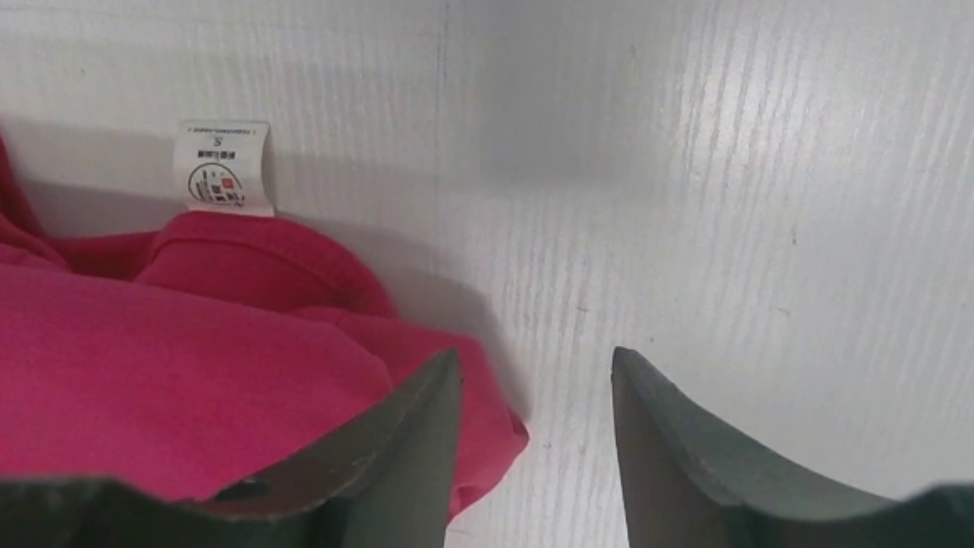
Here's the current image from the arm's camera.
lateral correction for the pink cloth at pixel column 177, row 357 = Left by 85 mm.
